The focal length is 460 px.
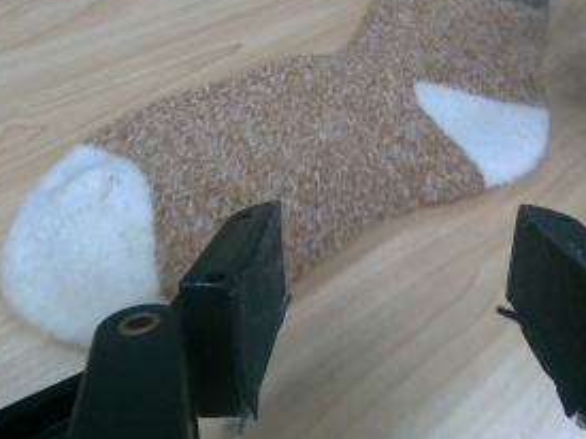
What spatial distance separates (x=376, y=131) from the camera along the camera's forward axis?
0.190 metres

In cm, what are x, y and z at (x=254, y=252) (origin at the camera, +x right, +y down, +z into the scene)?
(-0.7, 0.6, 8.5)

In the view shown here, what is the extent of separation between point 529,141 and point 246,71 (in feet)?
0.436

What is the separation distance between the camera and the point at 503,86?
20.7 cm

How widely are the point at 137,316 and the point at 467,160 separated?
14.8 centimetres

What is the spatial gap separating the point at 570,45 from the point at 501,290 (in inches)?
6.52

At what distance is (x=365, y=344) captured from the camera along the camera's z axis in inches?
6.21

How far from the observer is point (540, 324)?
3.31 inches

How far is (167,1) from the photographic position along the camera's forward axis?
0.802 ft

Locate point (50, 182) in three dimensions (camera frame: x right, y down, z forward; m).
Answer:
(-0.083, -0.013, 0.172)

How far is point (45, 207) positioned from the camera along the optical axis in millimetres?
162

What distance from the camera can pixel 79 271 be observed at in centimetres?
15.1

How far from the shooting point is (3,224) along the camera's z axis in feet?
0.585

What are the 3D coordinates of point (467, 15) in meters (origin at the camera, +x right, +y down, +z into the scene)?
(0.092, -0.107, 0.233)

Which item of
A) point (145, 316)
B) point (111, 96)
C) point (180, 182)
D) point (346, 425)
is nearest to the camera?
point (145, 316)

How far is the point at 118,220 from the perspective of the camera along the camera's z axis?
15.5 cm

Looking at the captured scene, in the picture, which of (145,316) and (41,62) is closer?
(145,316)

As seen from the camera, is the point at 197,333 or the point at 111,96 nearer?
the point at 197,333

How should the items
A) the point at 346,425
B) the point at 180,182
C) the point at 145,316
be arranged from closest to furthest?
the point at 145,316 < the point at 346,425 < the point at 180,182

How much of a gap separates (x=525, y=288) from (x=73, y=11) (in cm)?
24.0

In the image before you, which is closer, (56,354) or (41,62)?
(56,354)

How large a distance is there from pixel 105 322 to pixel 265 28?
0.652ft

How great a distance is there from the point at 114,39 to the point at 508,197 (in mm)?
194
